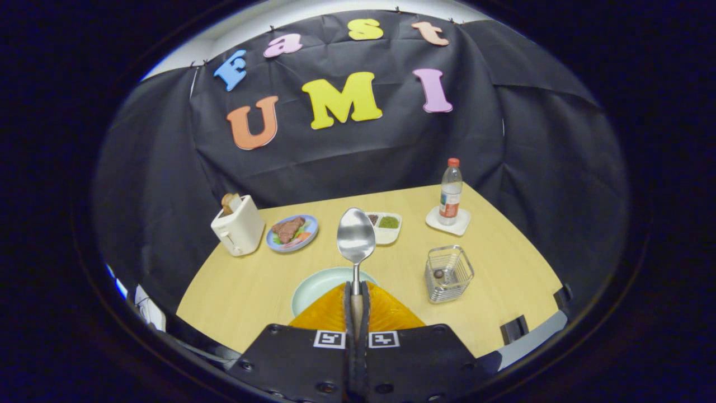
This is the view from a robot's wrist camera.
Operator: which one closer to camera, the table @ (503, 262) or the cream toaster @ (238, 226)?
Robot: The table.
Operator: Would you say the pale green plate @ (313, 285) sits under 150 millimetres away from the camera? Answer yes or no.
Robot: No.
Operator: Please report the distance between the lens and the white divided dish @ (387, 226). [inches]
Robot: About 22.1 inches.
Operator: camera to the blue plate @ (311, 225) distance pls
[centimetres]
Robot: About 61.7 centimetres.
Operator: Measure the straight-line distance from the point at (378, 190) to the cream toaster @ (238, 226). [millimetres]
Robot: About 720 millimetres.
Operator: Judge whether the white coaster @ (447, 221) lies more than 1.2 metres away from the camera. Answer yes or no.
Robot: No.
